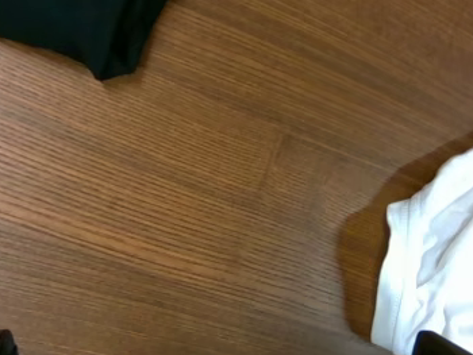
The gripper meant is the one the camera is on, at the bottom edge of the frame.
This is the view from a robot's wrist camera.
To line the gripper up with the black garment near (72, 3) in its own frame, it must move 65 mm up.
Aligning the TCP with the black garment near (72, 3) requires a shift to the left.
